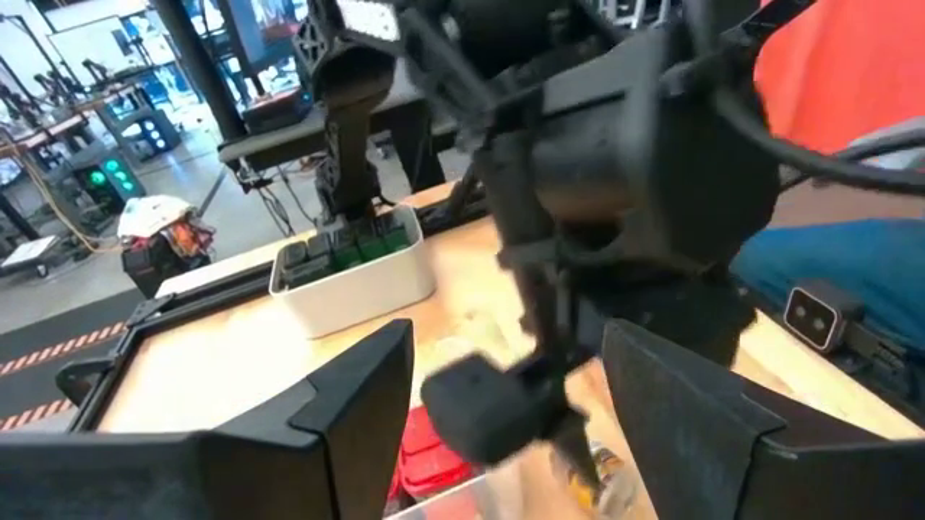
claw alignment to the red boxes at 431,461: left 0.033 m; down 0.169 m
end effector to the red boxes at 431,461 axial: 0.145 m
